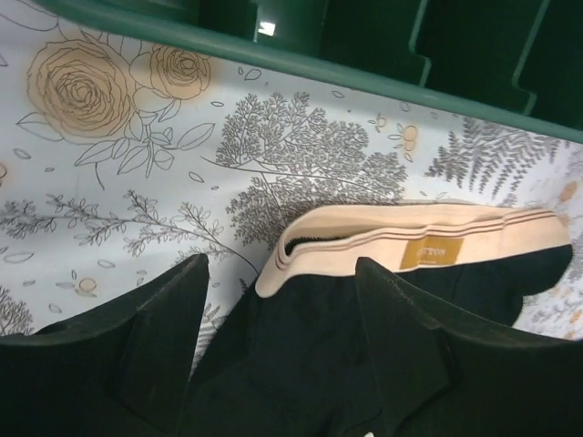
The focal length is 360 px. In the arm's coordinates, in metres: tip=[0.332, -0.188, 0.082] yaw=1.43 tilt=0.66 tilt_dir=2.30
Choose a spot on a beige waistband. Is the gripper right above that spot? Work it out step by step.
Beige waistband: pixel (405, 238)
Spot straight below the gripper: (235, 219)
Gap right in the image: about 0.118 m
Gap up in the image: about -0.031 m
Image right, in the arm's axes = (cos(yaw), sin(yaw)) = (cos(1.43), sin(1.43)) = (0.140, 0.990)
Image up, in the arm's axes = (-sin(yaw), cos(yaw)) = (-0.990, 0.140)
Move = gap right * image right + gap up * image up = 0.118 * (0.140, 0.990) + (-0.031) * (-0.990, 0.140) = (0.047, 0.112) m
Goal = tip + move = (0.332, -0.188) + (0.047, 0.112) = (0.379, -0.076) m
Distance to move = sqrt(0.047^2 + 0.112^2) = 0.121 m
Lined up (within 0.02 m)? 0.121 >= 0.02, so no
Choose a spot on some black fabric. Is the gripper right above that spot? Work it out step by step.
Black fabric: pixel (284, 369)
Spot straight below the gripper: (235, 219)
Gap right in the image: about 0.030 m
Gap up in the image: about -0.121 m
Image right, in the arm's axes = (cos(yaw), sin(yaw)) = (cos(1.43), sin(1.43)) = (0.140, 0.990)
Image up, in the arm's axes = (-sin(yaw), cos(yaw)) = (-0.990, 0.140)
Move = gap right * image right + gap up * image up = 0.030 * (0.140, 0.990) + (-0.121) * (-0.990, 0.140) = (0.124, 0.013) m
Goal = tip + move = (0.332, -0.188) + (0.124, 0.013) = (0.456, -0.175) m
Distance to move = sqrt(0.124^2 + 0.013^2) = 0.125 m
Lined up (within 0.02 m)? 0.125 >= 0.02, so no
